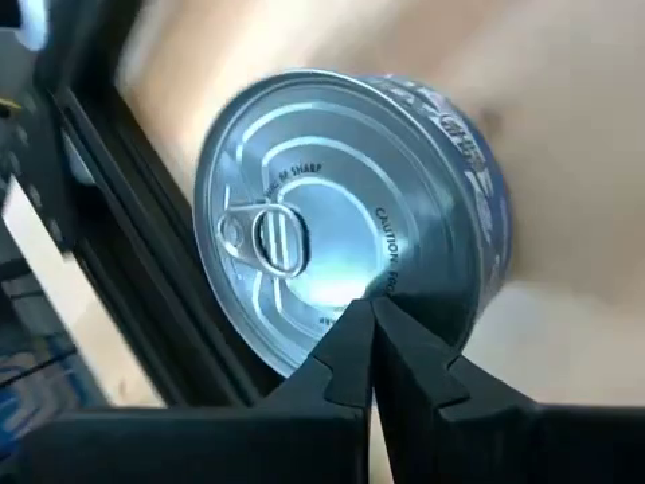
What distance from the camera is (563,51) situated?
0.090 metres

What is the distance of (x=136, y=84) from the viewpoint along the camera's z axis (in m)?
0.175

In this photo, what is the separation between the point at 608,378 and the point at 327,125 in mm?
91

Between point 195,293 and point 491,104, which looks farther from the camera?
point 195,293

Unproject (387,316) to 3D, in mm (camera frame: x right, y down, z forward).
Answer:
(14, 16, 92)

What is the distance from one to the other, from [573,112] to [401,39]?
4.4 centimetres

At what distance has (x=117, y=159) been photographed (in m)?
0.185

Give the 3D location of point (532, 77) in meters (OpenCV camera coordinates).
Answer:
(0.046, -0.036, 0.094)

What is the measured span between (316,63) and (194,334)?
0.121 m

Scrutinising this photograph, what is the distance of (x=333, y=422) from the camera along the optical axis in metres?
0.034

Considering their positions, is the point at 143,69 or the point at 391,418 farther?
the point at 143,69

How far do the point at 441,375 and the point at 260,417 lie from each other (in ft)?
0.130

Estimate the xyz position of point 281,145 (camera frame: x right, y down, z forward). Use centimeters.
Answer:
(-1.0, -2.3, 10.7)

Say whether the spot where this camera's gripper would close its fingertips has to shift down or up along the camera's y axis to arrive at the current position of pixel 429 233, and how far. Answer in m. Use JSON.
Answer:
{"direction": "up", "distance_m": 0.022}

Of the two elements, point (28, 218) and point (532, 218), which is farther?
point (28, 218)

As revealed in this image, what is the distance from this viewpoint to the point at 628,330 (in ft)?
0.320

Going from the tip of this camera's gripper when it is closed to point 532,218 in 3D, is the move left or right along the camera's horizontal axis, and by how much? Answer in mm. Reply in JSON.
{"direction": "right", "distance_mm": 37}

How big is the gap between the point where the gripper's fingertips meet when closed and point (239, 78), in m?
0.090

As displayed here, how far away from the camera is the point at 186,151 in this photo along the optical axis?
6.64 inches

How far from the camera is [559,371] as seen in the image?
0.109 metres

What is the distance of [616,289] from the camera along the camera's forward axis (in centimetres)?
9.7

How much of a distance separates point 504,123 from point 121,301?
0.617 ft

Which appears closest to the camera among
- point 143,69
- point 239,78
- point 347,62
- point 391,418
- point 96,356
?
point 391,418

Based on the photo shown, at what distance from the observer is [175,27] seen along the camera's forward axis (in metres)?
0.153

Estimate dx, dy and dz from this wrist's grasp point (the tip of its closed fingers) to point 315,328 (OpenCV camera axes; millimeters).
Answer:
(-15, 3, 5)

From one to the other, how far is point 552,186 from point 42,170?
22.7cm

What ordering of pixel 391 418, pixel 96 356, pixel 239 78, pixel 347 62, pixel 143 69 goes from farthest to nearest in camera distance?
pixel 96 356, pixel 143 69, pixel 239 78, pixel 347 62, pixel 391 418
